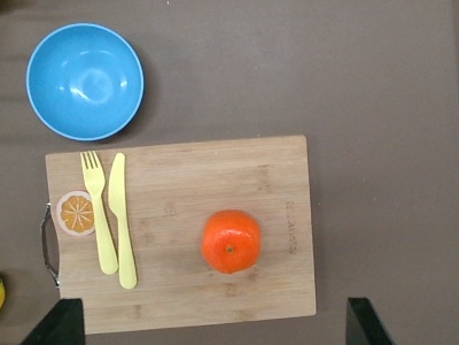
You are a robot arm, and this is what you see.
Horizontally, the cutting board seen at (178, 183) falls on this side of the gripper in the photo: left
the on-screen vertical direction for getting the cutting board seen at (178, 183) to the orange seen at (232, 235) is down
